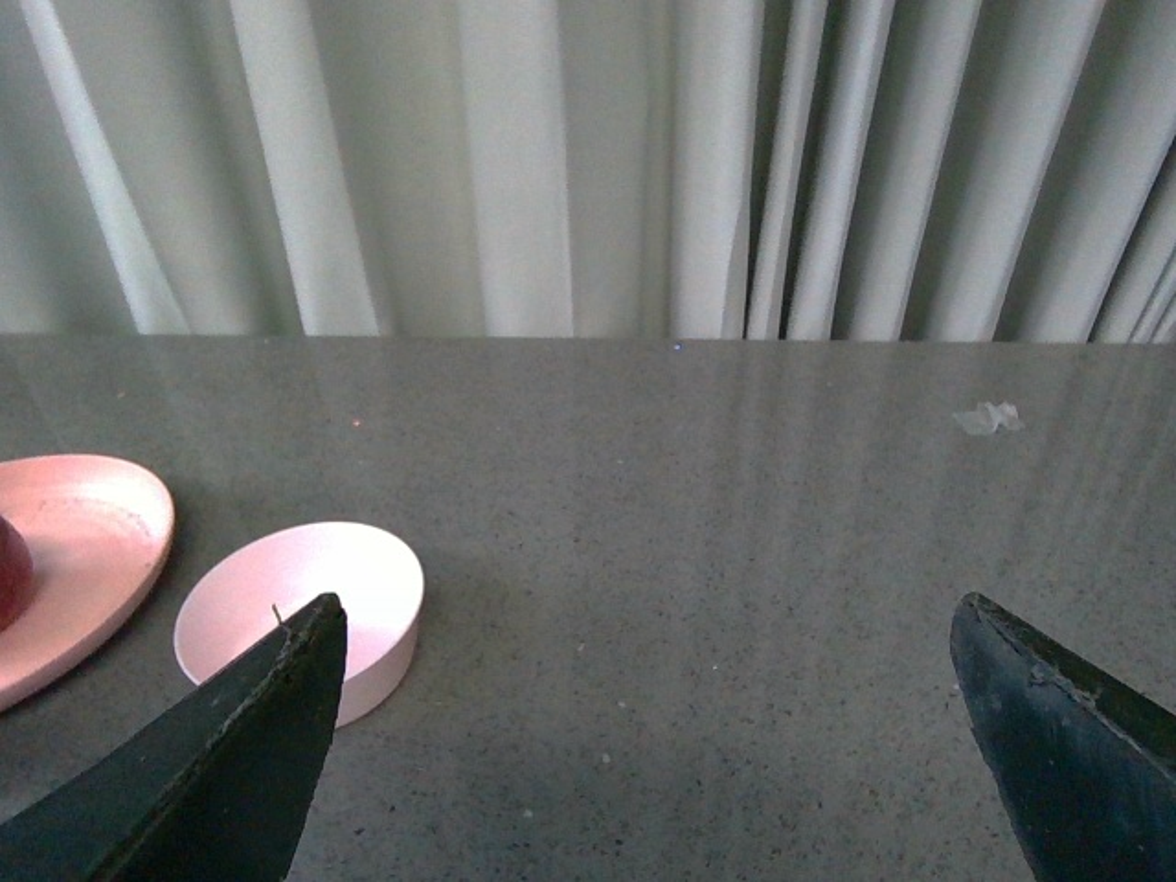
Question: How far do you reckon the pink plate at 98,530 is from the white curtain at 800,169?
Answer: 595 millimeters

